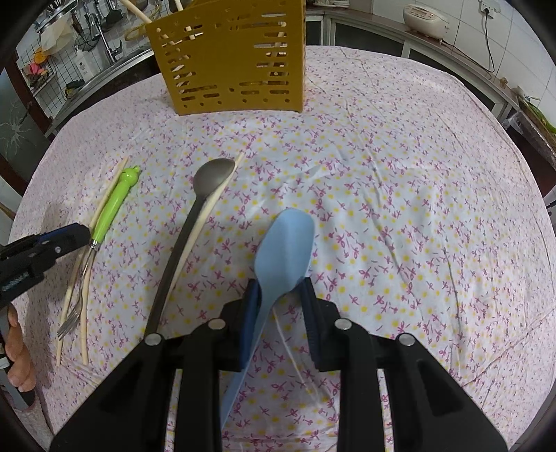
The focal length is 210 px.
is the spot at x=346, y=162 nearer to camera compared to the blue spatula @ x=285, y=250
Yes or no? no
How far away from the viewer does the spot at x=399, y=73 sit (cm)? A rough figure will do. Roughly 25 cm from the viewpoint.
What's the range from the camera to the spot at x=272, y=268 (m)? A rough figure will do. Somewhere near 0.13 m.
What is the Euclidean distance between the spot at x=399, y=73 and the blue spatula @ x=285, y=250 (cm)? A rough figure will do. About 36 cm.
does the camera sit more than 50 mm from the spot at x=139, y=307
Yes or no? yes
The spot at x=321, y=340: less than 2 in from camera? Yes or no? no
